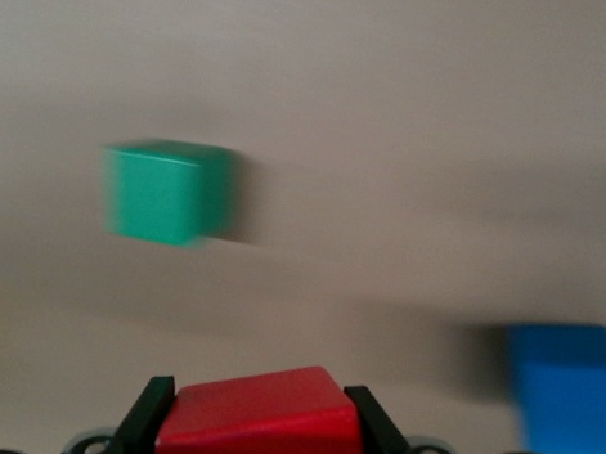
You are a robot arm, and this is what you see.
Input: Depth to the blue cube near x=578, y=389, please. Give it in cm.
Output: 22.7 cm
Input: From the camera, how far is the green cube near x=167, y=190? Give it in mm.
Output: 252 mm
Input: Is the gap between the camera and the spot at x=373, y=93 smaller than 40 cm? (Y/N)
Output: Y
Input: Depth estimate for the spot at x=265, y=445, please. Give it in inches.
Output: 4.9 in
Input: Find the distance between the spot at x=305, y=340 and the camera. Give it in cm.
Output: 31.1 cm
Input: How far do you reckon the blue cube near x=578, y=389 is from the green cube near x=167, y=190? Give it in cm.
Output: 21.6 cm
